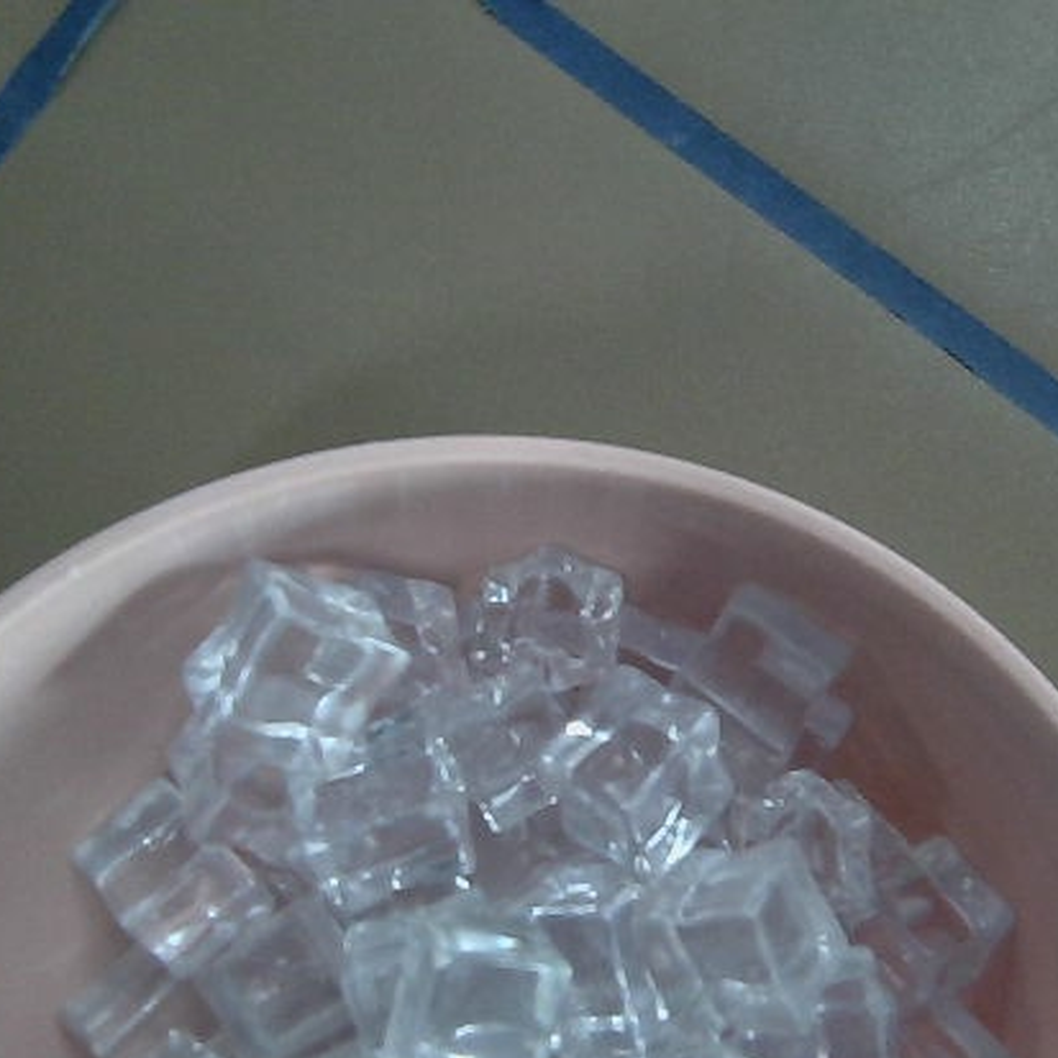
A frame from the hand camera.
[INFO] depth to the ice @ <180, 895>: 20.3 centimetres.
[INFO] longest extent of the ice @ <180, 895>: 3.0 centimetres.
